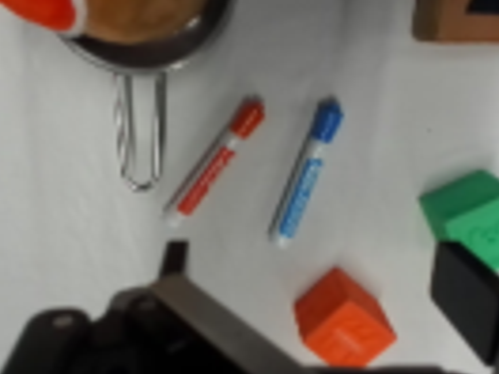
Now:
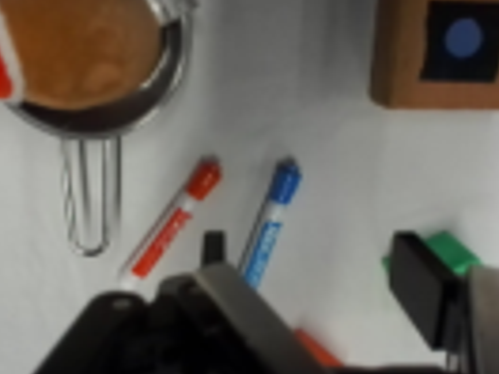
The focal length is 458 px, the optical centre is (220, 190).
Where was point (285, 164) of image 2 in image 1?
[327, 103]
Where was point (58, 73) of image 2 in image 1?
[120, 3]
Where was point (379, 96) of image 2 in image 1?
[423, 32]
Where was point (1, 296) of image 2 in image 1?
[51, 234]
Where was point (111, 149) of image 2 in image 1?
[157, 89]
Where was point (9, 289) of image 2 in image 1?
[58, 227]
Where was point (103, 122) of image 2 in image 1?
[156, 58]
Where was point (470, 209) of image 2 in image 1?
out of view
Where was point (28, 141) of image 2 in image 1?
[77, 82]
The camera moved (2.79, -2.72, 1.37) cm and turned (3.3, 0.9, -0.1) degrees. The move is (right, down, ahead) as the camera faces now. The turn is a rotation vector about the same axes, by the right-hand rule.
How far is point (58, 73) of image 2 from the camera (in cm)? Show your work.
In image 1: (120, 3)
Lens distortion: small
Corrected for the turn = (120, 3) rotated by (-3.3, -0.9, 0.1) degrees = (115, 32)
Parallax in x = 115 - 58 = 57 px
Pixels from centre = 115 - 220 = -105 px
Depth = (focal length * move right - pixels from centre * move ahead) / parallax = (458 * 2.79 - (-105) * 1.37) / 57 = (1277.82 - (-143.85)) / 57 = 1421.67 / 57 = 24.9 cm
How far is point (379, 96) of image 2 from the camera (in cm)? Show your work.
In image 1: (423, 32)
Lens distortion: small
Corrected for the turn = (423, 32) rotated by (-3.3, -0.9, 0.1) degrees = (411, 62)
Parallax in y = 62 - 96 = -34 px
Pixels from centre = 62 - 190 = -128 px
Depth = (focal length * move down - pixels from centre * move ahead) / parallax = (458 * (-2.72) - (-128) * 1.37) / (-34) = (-1245.76 - (-175.36)) / (-34) = -1070.4 / (-34) = 31.5 cm
